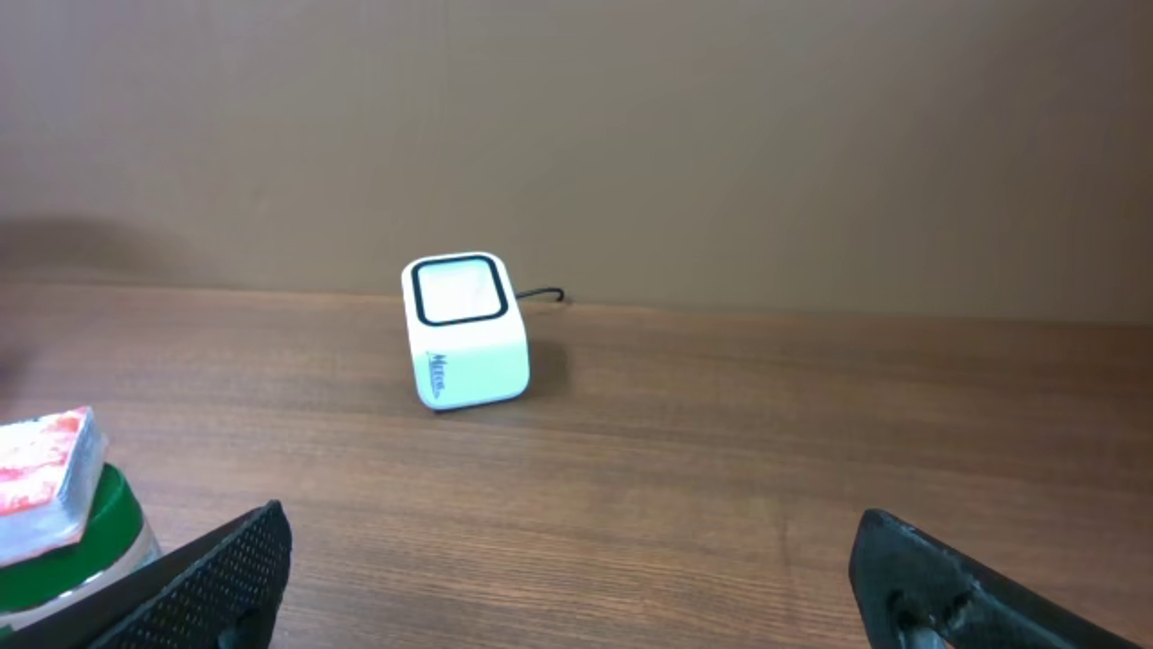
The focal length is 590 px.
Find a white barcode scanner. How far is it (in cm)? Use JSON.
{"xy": [465, 325], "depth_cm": 45.4}
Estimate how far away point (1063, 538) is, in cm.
33.3
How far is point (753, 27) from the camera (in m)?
0.502
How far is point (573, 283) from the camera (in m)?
0.639
